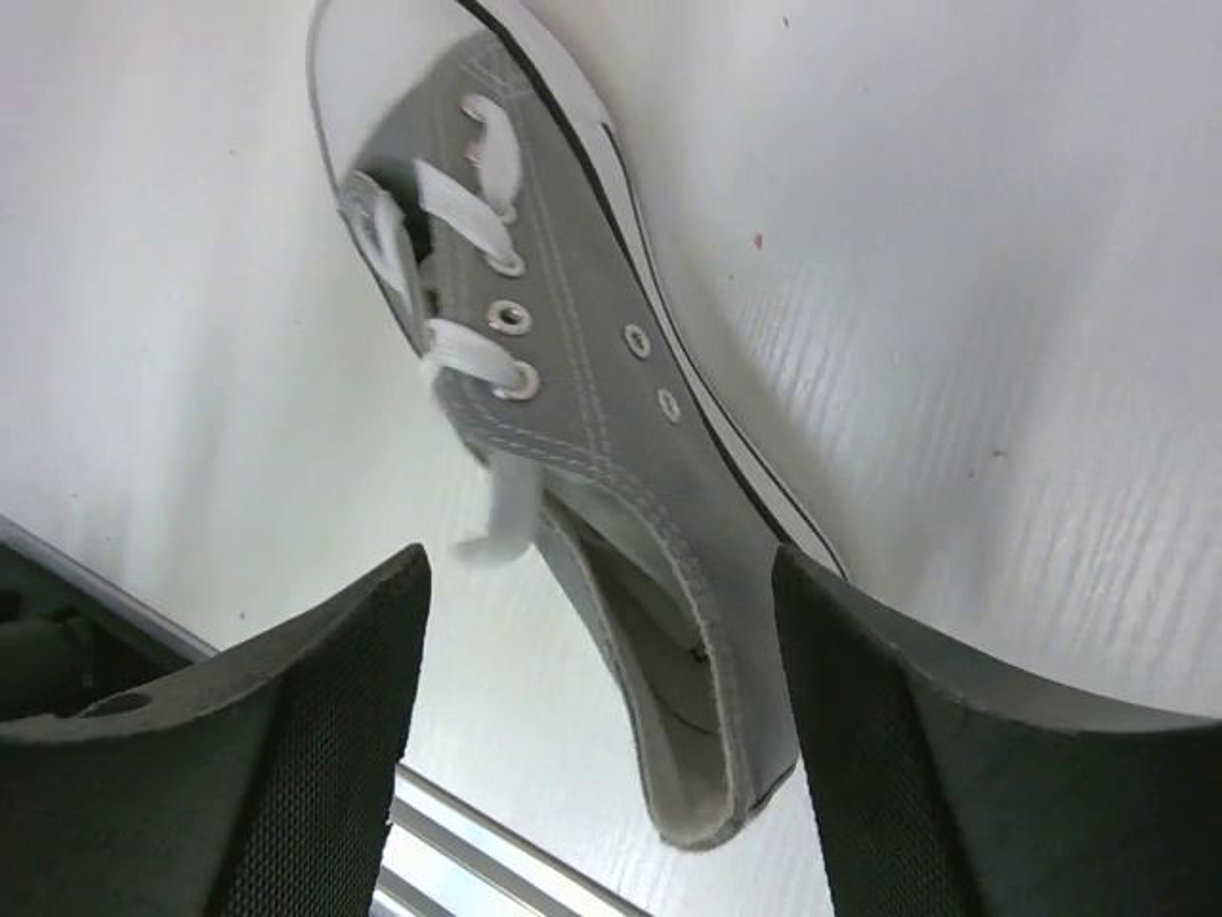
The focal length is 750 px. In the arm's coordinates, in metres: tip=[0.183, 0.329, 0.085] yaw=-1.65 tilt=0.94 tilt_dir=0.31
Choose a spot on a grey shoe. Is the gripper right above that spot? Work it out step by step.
Grey shoe: at (472, 157)
Spot straight below the gripper: (627, 555)
Gap right in the picture ~ -0.041 m
Gap up in the picture ~ 0.093 m
Picture right, in the arm's axes = (cos(yaw), sin(yaw)) = (cos(-1.65), sin(-1.65)) = (-0.079, -0.997)
Picture up, in the arm's axes = (-sin(yaw), cos(yaw)) = (0.997, -0.079)
Move = gap right * picture right + gap up * picture up = -0.041 * (-0.079, -0.997) + 0.093 * (0.997, -0.079) = (0.096, 0.034) m
Goal = tip + move = (0.183, 0.329) + (0.096, 0.034) = (0.279, 0.363) m
Length of the move = sqrt(0.096**2 + 0.034**2) = 0.102 m
Lined up (within 0.02 m)? 0.102 >= 0.02, so no
